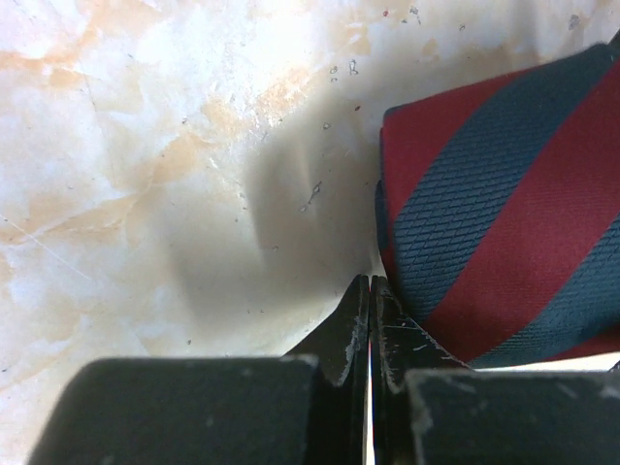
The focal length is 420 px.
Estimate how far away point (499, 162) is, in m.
0.102
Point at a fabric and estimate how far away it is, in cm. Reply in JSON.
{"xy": [533, 215], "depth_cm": 10.0}
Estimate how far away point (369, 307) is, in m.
0.116
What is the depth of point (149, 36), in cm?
9.4
